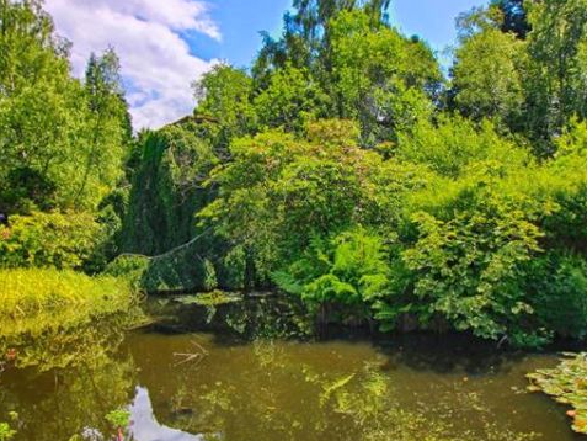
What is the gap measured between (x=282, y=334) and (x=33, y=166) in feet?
35.1

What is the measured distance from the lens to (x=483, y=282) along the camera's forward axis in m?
8.08

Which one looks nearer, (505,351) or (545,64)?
(505,351)

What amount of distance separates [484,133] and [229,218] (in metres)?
6.74

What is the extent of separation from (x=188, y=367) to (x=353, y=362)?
250 centimetres

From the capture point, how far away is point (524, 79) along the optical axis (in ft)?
56.6

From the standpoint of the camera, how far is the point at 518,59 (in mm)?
17673

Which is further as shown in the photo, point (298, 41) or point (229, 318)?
point (298, 41)

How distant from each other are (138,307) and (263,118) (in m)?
8.20

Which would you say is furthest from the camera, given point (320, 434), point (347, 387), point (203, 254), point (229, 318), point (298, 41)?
point (298, 41)

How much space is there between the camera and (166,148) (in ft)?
61.7

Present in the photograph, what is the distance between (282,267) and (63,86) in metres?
12.7

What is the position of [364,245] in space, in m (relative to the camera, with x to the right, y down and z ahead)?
(1.37, 0.49, 9.84)

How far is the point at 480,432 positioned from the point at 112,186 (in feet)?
59.2

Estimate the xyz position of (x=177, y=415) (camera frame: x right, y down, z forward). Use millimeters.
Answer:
(-1334, 2268, 5989)

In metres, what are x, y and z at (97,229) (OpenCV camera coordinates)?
(-5.91, 0.34, 16.47)

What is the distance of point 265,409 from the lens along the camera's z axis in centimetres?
595

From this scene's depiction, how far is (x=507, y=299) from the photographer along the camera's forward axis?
26.7 ft

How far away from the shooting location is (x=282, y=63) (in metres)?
22.5

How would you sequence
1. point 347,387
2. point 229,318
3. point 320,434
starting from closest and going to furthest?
1. point 320,434
2. point 347,387
3. point 229,318

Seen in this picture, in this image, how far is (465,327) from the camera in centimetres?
786

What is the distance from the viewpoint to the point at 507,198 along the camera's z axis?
8.77 m
